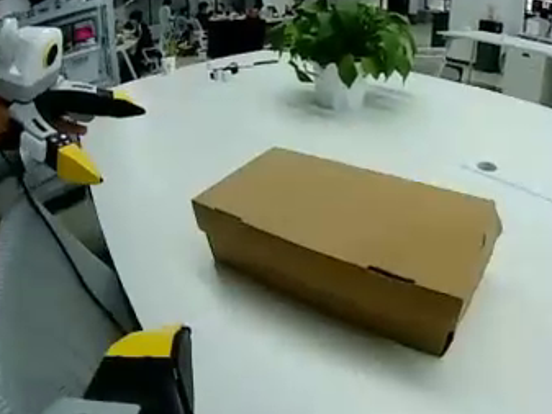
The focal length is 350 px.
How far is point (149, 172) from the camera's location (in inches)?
26.47

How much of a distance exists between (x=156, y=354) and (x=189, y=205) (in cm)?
46.9

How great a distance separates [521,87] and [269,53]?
2364mm

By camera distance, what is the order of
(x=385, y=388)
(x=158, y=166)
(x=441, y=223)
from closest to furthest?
(x=385, y=388), (x=441, y=223), (x=158, y=166)

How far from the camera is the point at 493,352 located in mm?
259

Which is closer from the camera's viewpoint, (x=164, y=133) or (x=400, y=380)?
(x=400, y=380)

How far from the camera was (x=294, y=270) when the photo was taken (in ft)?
1.087

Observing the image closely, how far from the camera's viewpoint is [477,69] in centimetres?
388.6

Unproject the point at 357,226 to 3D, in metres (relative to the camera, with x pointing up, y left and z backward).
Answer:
(-0.018, -0.075, -0.311)

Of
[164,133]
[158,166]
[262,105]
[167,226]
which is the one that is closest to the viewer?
[167,226]

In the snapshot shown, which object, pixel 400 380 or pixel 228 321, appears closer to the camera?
pixel 400 380

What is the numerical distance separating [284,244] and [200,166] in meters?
0.403

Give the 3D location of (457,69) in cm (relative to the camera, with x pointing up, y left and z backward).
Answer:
(170.2, -215.7, -354.8)

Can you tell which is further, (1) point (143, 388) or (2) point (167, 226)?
(2) point (167, 226)

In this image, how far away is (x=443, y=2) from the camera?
4.741m

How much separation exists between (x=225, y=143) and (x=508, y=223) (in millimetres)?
581

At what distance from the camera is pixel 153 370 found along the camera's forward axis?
0.089 metres

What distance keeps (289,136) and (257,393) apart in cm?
56.7

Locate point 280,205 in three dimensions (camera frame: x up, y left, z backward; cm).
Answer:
(0.2, -0.5, -35.7)

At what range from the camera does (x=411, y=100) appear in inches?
35.37

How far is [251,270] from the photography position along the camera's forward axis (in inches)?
15.33

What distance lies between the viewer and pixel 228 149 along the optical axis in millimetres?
723

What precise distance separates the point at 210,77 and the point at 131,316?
1.183 meters
